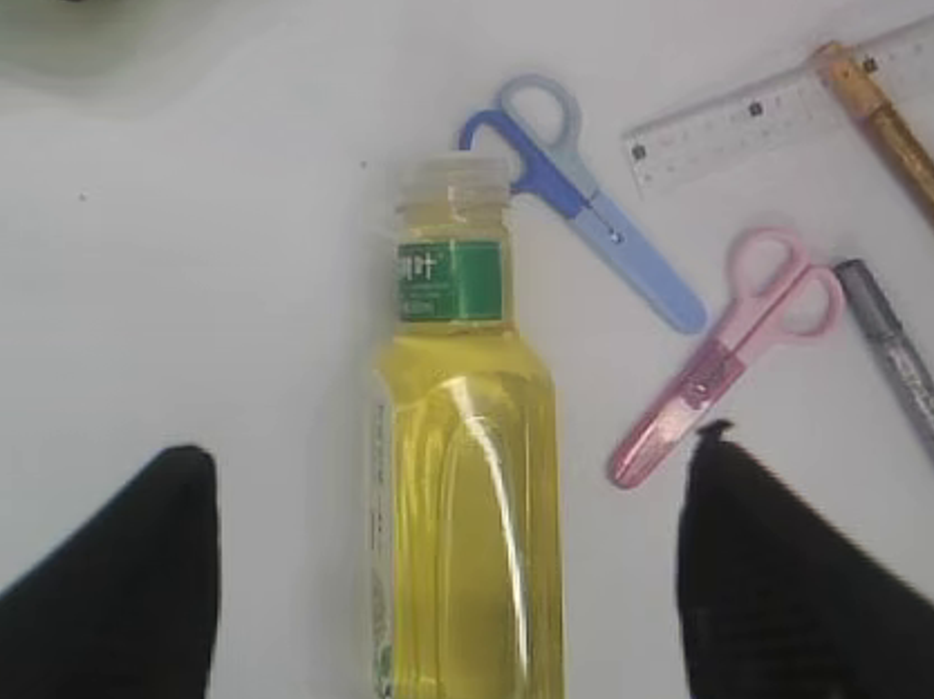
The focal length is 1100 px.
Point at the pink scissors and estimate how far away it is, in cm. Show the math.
Position in the image: (755, 323)
Edge pixels: (612, 458), (810, 260)
Apparent size = √((810 - 612)² + (458 - 260)²) = 280 px
Real size ≈ 11.4 cm
Distance = focal length × real size / apparent size = 1100 × 11.4 / 280 = 44.8 cm
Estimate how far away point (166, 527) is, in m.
0.099
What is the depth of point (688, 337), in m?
0.439
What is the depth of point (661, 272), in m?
0.434
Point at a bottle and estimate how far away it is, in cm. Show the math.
Position in the image: (462, 413)
Edge pixels: (373, 468), (557, 464)
Apparent size = √((557 - 373)² + (468 - 464)²) = 184 px
Real size ≈ 6.2 cm
Distance = focal length × real size / apparent size = 1100 × 6.2 / 184 = 37.1 cm
